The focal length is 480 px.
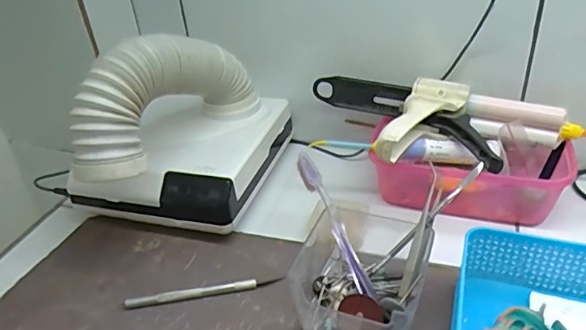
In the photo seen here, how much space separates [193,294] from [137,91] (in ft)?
0.599

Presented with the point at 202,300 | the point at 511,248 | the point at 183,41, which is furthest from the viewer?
the point at 183,41

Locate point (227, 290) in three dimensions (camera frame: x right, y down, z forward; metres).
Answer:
(-0.058, 0.111, 0.421)

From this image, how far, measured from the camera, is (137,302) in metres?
0.414

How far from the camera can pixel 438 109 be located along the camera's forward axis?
0.467 m

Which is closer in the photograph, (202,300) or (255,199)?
(202,300)

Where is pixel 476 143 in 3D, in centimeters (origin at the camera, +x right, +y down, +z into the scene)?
(16.6, -2.0, 42.9)

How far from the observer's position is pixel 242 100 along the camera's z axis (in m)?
0.542

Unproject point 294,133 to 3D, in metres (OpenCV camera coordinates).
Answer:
(0.002, -0.041, 0.613)

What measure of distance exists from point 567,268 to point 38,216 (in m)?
0.528

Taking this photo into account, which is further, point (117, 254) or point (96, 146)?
point (117, 254)

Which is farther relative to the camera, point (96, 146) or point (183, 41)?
point (183, 41)

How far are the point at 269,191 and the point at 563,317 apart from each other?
1.043ft

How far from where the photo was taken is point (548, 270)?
0.379m

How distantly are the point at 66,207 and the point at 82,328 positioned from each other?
0.200m

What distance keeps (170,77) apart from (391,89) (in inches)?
9.38

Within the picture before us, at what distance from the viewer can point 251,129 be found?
0.529 meters

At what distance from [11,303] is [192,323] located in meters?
0.178

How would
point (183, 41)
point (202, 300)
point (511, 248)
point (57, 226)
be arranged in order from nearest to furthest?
1. point (511, 248)
2. point (202, 300)
3. point (183, 41)
4. point (57, 226)

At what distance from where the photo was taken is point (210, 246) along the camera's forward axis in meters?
0.471

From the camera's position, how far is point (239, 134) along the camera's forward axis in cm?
52.6

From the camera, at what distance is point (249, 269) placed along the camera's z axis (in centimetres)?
44.5

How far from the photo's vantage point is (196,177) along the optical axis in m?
0.472
